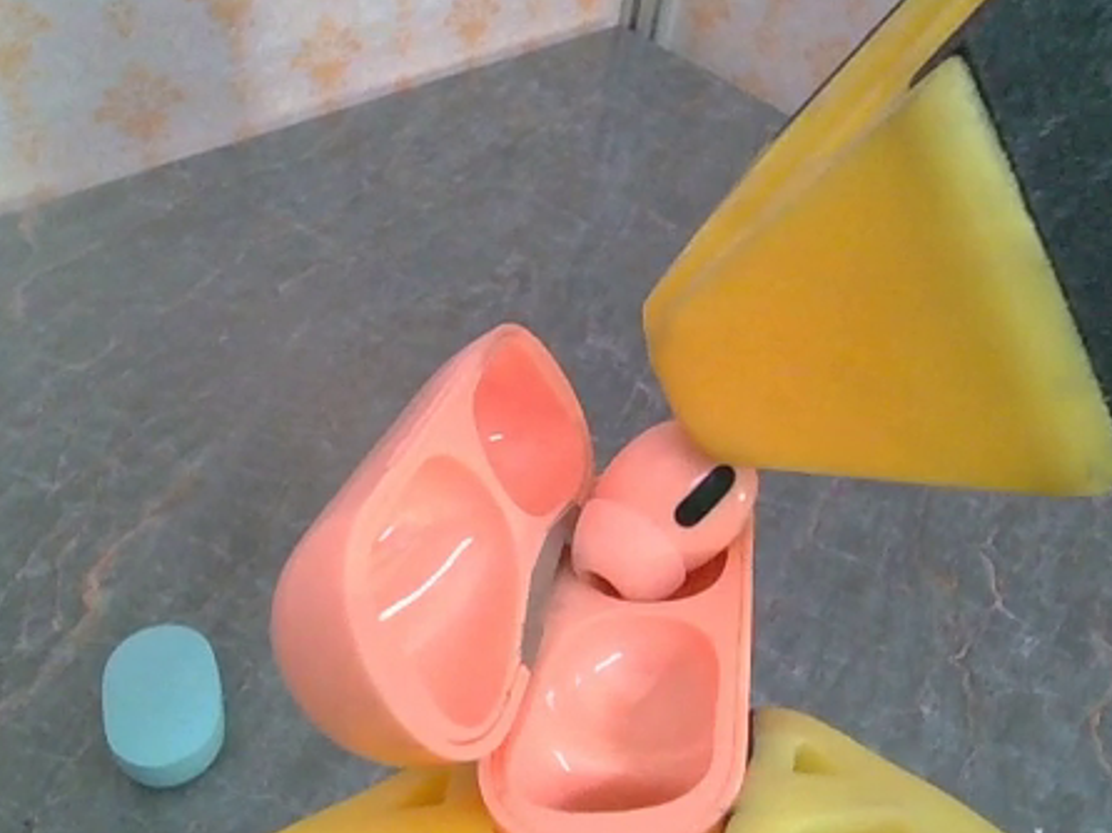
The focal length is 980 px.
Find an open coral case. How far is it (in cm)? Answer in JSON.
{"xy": [617, 754], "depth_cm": 8.1}
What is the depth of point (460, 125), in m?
0.73
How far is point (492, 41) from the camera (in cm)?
82.6
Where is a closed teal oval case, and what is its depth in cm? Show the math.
Pixel: (165, 702)
Endpoints: (155, 627), (170, 786)
Apparent size = √((170 − 155)² + (786 − 627)²) = 160 px
Real size ≈ 6.0 cm
Distance from the camera = focal length × real size / apparent size = 980 × 6.0 / 160 = 36.8 cm
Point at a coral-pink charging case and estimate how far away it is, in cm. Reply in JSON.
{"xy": [599, 819], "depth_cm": 7.2}
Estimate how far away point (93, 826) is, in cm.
34.9
